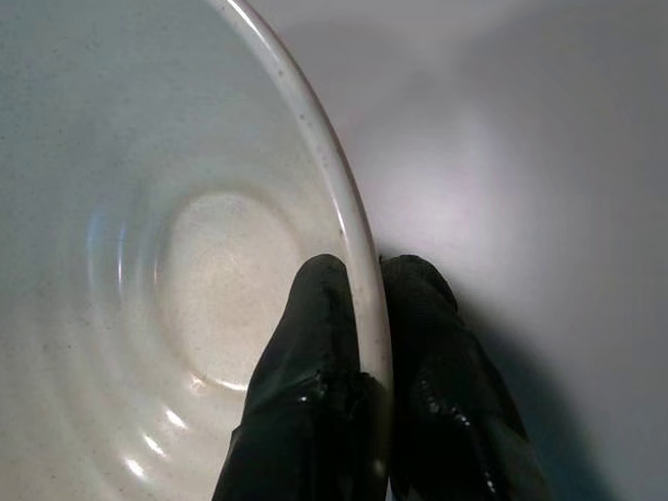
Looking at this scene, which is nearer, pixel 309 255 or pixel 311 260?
pixel 311 260

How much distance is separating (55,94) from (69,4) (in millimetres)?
30

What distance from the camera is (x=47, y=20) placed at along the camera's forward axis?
0.344 ft

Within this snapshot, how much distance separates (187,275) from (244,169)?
0.04 metres

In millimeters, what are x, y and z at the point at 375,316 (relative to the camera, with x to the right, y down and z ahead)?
(6, 9, 63)

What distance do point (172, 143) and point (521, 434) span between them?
0.11 m

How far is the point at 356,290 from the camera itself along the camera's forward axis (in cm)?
6.3

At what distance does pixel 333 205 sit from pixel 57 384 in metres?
0.13

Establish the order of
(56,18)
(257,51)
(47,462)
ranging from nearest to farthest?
(257,51), (56,18), (47,462)

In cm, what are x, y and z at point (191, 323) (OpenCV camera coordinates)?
(-4.3, 2.2, 13.4)

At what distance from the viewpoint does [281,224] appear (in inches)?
4.49

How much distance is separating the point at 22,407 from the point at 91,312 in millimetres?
36

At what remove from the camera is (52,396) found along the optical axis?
14.3cm

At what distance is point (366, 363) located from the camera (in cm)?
6.3

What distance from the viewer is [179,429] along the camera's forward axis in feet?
0.45

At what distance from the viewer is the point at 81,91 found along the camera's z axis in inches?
4.75

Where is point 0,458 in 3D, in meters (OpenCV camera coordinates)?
(-0.102, 0.064, 0.136)

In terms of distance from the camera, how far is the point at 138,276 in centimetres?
14.2

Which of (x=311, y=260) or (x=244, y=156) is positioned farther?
(x=244, y=156)

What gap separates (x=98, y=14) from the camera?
101mm

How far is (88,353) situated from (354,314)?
11.7 cm

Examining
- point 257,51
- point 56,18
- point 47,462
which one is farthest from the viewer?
point 47,462

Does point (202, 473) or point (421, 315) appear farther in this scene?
point (202, 473)
